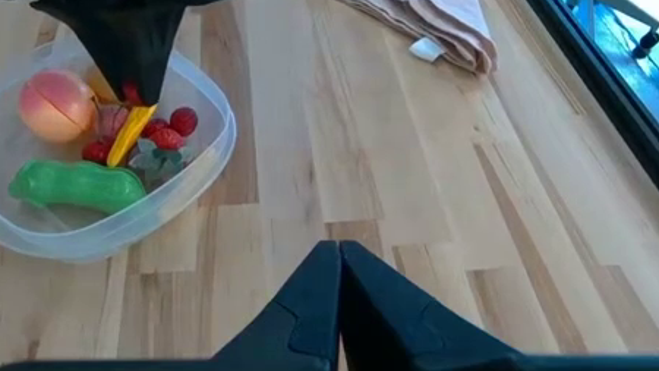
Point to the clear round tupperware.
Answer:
(84, 166)

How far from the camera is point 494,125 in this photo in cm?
41.1

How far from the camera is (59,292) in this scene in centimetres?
27.7

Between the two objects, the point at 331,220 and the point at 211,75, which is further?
the point at 211,75

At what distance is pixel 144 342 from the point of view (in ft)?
0.88

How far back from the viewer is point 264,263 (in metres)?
0.31

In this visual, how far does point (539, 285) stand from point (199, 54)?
0.33 m

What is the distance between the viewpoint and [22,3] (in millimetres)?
431

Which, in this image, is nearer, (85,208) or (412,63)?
(85,208)

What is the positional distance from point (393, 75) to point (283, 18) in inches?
4.96

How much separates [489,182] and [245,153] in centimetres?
18.7

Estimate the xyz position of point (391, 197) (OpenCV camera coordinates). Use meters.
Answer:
(0.044, 0.008, 0.352)

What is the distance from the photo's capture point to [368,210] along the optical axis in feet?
1.12

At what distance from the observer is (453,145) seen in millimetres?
391

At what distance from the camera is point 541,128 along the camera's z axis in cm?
41.5

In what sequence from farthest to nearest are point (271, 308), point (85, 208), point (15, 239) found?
point (85, 208)
point (15, 239)
point (271, 308)

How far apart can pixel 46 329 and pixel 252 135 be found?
0.19 meters

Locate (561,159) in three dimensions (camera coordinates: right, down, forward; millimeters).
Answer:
(186, -21, 397)
